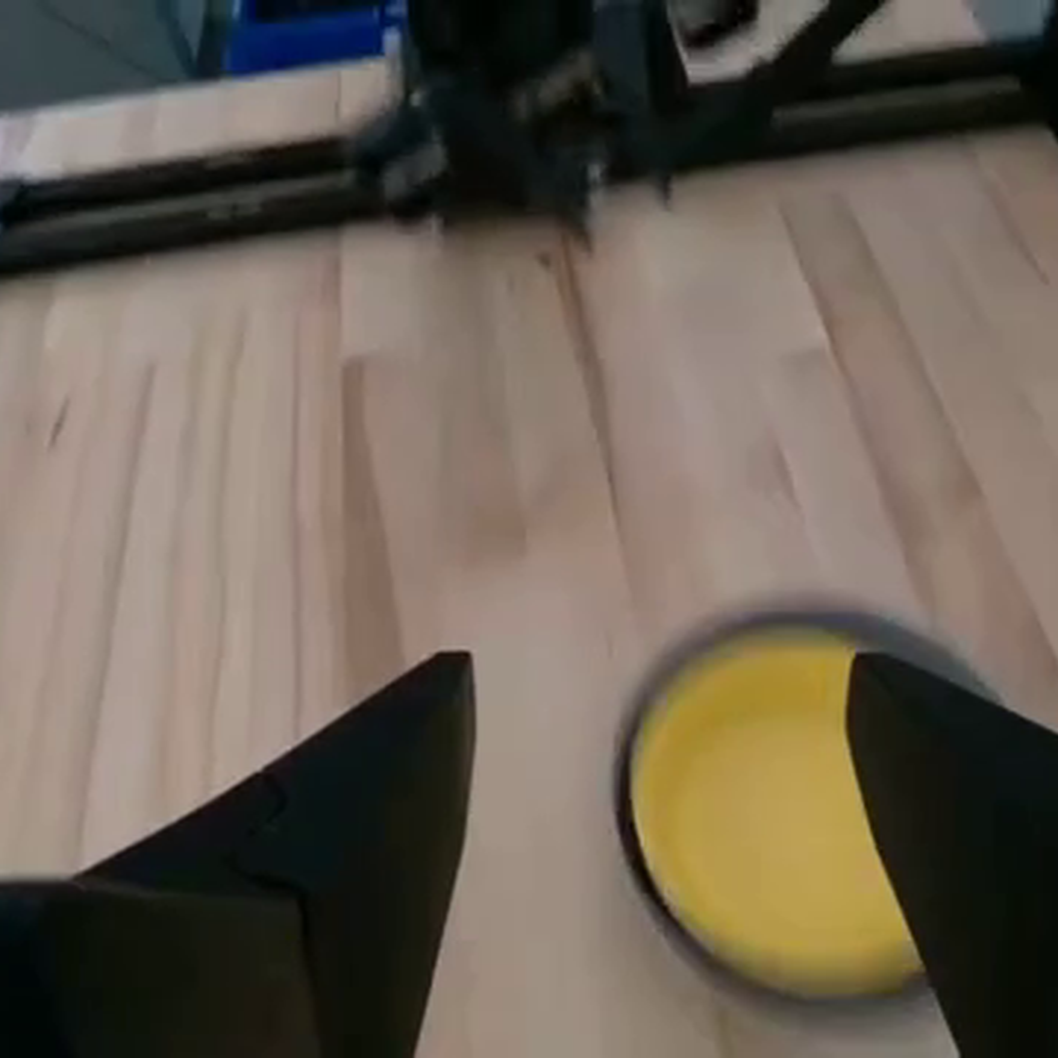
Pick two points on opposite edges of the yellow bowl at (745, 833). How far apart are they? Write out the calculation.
Actual span: about 13.3 cm
Opposite edges: (728, 626), (785, 992)
Apparent span = sqrt((785 - 728)^2 + (992 - 626)^2) = 370 px
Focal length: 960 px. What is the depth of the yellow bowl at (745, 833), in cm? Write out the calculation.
Depth = focal length * actual span / apparent span = 960 * 13.3 / 370 = 34.5 cm
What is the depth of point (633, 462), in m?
0.512
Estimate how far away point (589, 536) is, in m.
0.489
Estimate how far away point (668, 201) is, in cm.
62.6
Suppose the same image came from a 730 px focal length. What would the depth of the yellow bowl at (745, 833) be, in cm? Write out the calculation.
Depth = focal length * actual span / apparent span = 730 * 13.3 / 370 = 26.2 cm
